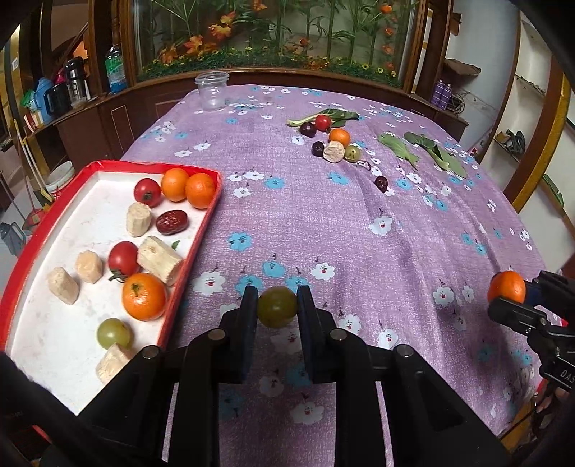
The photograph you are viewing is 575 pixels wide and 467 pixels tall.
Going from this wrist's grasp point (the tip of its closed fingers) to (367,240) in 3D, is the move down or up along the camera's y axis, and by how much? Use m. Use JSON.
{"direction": "up", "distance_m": 0.029}

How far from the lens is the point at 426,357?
133mm

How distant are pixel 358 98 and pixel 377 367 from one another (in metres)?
0.755

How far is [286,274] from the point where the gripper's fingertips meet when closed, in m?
0.056

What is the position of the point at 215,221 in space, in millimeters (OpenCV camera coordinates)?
(-62, -15, 219)

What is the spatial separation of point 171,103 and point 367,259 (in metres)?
1.385

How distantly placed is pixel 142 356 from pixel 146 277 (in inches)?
3.39

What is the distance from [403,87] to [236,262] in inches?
65.60

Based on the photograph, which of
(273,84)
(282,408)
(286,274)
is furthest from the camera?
(273,84)

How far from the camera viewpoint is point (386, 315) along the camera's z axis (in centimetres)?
16.2

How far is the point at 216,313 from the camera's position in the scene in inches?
6.24

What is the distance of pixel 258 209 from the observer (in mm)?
233

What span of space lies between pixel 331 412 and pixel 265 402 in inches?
1.83

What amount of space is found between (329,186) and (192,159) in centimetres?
19.7

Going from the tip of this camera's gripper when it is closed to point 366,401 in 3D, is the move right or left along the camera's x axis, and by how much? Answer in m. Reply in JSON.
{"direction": "right", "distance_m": 0.025}

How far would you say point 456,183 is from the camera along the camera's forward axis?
0.327m

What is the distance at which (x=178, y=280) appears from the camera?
0.456 ft

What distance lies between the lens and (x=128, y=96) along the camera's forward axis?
0.909 meters

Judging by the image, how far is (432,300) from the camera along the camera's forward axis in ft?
0.520

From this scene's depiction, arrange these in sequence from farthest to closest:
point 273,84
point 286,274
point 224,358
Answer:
point 273,84
point 286,274
point 224,358

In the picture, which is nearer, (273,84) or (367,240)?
(367,240)

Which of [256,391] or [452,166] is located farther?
[452,166]

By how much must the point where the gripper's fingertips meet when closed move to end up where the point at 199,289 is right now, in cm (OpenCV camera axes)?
(-6.3, 0.9, 4.0)

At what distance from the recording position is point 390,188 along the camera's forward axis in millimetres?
281

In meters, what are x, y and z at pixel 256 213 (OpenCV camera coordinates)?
(-0.021, -0.023, 0.229)

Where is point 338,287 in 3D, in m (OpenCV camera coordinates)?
(0.052, 0.044, 0.178)

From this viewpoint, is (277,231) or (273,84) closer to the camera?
(277,231)
